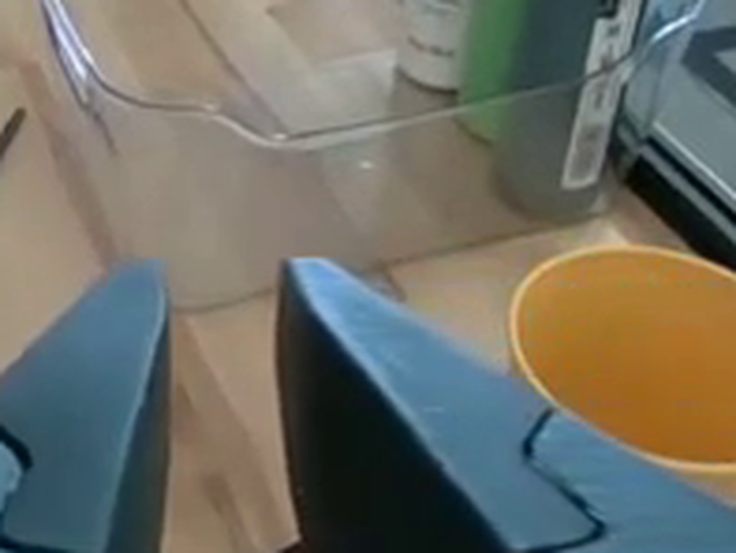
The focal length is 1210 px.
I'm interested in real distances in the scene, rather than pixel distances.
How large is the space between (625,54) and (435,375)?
434 mm

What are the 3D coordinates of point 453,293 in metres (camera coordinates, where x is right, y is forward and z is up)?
(0.033, 0.513, -0.006)

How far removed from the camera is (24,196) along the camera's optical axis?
525 mm

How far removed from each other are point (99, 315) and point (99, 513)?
3.0cm

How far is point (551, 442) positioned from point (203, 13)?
60.9cm

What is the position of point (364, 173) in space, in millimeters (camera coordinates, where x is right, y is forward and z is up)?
(-3, 485, 41)

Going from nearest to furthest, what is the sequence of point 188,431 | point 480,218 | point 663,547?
point 663,547, point 188,431, point 480,218

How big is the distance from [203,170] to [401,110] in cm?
16.9

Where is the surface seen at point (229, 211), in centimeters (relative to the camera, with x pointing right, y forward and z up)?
(-5.4, 47.4, 2.5)

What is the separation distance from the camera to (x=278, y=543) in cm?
41.5

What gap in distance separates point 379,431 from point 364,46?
579 millimetres

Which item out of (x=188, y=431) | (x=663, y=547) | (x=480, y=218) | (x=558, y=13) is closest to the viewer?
(x=663, y=547)

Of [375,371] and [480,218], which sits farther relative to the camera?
[480,218]

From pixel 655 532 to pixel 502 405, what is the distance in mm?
16

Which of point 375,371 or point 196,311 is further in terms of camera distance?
point 196,311

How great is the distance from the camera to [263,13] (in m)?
0.661

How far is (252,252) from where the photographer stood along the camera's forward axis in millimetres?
493

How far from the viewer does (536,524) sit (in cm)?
6.6

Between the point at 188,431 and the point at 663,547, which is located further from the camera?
the point at 188,431

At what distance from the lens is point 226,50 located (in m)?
0.629

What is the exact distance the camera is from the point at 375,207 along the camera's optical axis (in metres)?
0.502

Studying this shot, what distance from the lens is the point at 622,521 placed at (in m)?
0.067

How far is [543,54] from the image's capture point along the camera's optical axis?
49.9 centimetres
